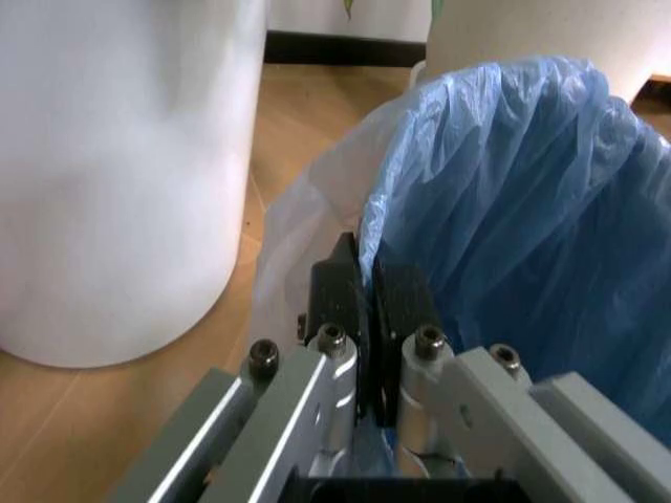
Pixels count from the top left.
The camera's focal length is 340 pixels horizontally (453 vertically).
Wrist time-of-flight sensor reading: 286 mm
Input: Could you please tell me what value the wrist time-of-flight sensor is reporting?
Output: 286 mm
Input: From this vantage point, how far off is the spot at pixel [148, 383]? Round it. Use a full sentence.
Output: The estimated depth of the spot at pixel [148, 383] from the camera is 16 inches.
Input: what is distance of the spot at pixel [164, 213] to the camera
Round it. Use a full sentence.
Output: Looking through the camera, the spot at pixel [164, 213] is about 12 inches away.
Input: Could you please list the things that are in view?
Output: Gripper, plastic bag, white containers, wooden floor
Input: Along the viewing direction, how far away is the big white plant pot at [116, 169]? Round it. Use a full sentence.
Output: By my estimate, the big white plant pot at [116, 169] is 10 inches from the camera.
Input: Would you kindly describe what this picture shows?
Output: A robotic gripper is holding the edge of a translucent blue plastic bag above a wood-look floor, with large white rounded containers nearby.
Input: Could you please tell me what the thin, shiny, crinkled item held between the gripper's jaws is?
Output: A blue plastic bag
